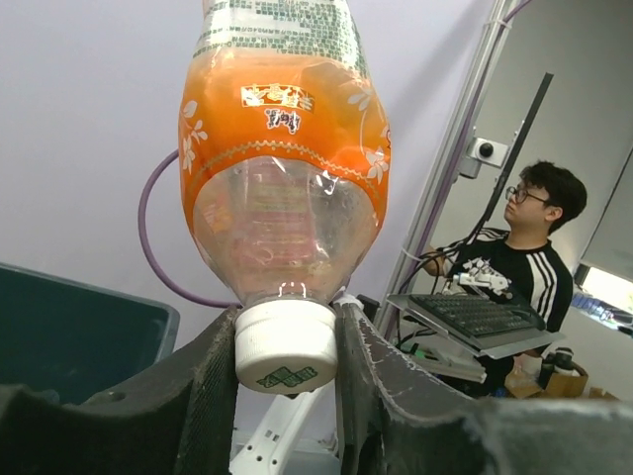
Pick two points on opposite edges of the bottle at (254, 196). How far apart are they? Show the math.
Real size ≈ 7.2 cm
Endpoints: (182, 196), (386, 196)
Size in pixels = 386 - 182 = 204 px
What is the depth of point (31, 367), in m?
0.415
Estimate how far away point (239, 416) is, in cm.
79.1
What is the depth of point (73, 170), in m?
0.623
